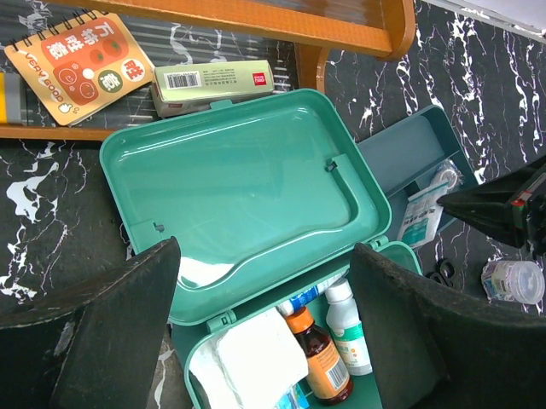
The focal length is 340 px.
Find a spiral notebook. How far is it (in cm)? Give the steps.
Pixel: (72, 61)
Edge pixels: (33, 90), (131, 34)
Span in pixels = sqrt((131 - 33)**2 + (90 - 34)**2) = 113 px
Physical span ~ 10.6 cm
Depth = focal length * physical span / span in pixels = 340 * 10.6 / 113 = 31.9 cm
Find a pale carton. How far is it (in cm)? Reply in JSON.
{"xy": [213, 83], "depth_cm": 31.4}
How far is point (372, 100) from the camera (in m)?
0.465
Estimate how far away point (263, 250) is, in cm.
27.5
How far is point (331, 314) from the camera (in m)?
0.365
